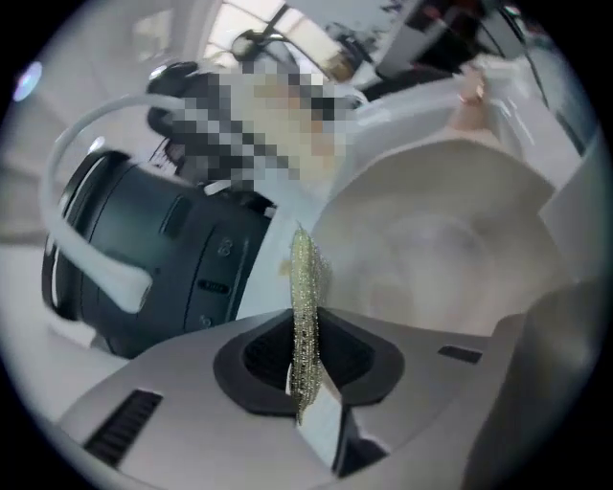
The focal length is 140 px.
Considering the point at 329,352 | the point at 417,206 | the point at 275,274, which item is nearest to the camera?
the point at 329,352

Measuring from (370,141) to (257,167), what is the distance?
0.779 ft

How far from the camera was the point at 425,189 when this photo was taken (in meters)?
0.17

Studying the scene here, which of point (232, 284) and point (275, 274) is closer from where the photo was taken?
point (275, 274)

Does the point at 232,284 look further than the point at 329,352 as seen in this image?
Yes

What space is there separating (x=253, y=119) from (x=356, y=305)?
1.154ft

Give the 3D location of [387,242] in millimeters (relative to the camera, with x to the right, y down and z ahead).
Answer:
(139, 3, 223)

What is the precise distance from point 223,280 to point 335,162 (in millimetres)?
414

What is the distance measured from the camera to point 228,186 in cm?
16.4

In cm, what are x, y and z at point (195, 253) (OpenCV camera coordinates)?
(-28.8, 3.3, 32.9)

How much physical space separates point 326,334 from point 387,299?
0.17 m

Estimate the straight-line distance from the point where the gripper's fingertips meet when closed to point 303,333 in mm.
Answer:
25

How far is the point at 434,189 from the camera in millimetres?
157

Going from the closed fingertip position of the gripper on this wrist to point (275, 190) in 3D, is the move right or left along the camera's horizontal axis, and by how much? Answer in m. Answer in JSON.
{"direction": "left", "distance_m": 0.053}

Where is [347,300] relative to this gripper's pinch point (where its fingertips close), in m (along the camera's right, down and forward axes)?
(0.065, 0.049, 0.124)

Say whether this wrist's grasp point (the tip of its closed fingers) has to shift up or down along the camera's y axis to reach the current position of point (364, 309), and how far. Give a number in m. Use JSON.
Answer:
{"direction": "down", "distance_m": 0.063}

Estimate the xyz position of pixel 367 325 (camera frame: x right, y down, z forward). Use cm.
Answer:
(3.6, 4.8, 7.1)

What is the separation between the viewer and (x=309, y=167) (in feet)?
0.85

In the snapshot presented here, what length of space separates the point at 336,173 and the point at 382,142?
121mm

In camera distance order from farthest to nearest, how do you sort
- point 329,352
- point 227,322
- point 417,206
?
point 227,322
point 417,206
point 329,352

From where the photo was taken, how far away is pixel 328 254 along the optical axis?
243mm

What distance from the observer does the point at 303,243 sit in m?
0.11

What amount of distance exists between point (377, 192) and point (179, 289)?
49.1 centimetres

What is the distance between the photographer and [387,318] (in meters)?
0.19

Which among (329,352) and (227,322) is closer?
(329,352)

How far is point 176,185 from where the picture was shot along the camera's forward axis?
32.4 cm

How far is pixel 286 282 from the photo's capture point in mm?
246
